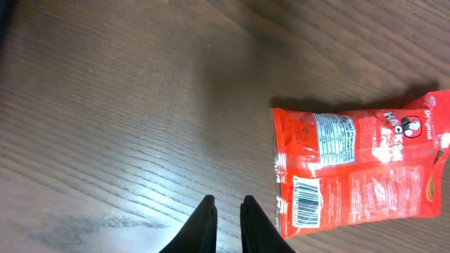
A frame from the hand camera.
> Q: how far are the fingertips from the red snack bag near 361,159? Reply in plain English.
Approximately 13.9 centimeters.
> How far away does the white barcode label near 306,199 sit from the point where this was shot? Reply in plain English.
The white barcode label near 306,199 sits about 18.5 centimeters away.
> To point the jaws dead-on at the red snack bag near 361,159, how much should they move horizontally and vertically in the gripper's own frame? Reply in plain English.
Aligning the claw with the red snack bag near 361,159 in the end effector's frame takes 10.9 centimeters to the right and 3.1 centimeters down.
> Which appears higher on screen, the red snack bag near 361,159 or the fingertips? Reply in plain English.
The red snack bag near 361,159 is higher in the image.
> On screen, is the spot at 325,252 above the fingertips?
No.
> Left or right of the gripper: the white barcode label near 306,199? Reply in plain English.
Right!
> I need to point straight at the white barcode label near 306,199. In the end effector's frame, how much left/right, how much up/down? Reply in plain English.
To line the gripper up with the white barcode label near 306,199 in its own frame, it should move 6.6 centimeters to the right and 6.2 centimeters down.
